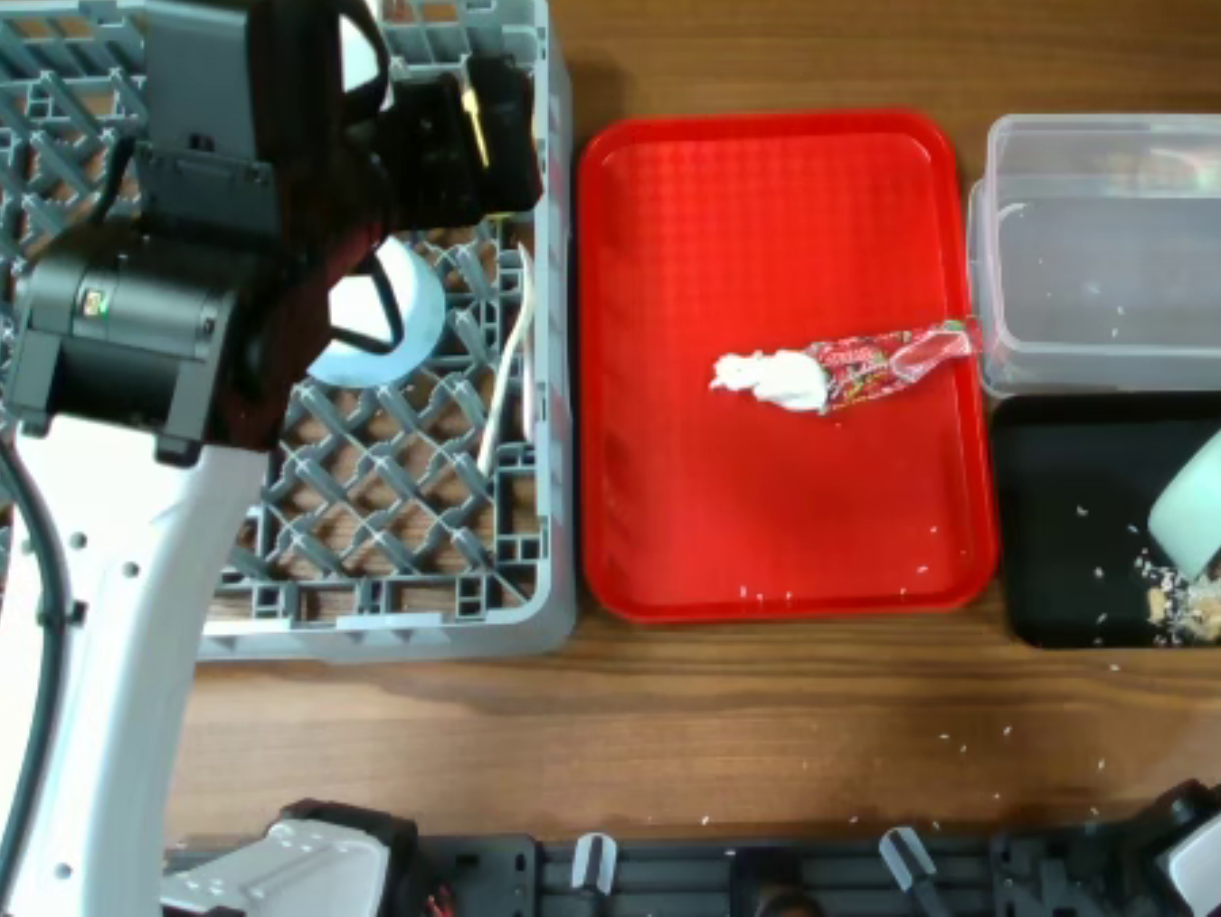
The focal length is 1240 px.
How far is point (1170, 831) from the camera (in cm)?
72.0
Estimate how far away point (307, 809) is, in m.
0.701
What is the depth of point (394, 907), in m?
0.703
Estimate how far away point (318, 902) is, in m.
0.587
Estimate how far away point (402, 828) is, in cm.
70.1
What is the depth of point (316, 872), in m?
0.603
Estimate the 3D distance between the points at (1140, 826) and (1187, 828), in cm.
3.9
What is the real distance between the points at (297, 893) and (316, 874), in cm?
3.3
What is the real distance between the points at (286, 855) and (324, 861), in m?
0.019
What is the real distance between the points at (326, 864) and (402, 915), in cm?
10.7
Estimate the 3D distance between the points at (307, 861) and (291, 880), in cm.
3.5
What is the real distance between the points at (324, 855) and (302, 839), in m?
0.026
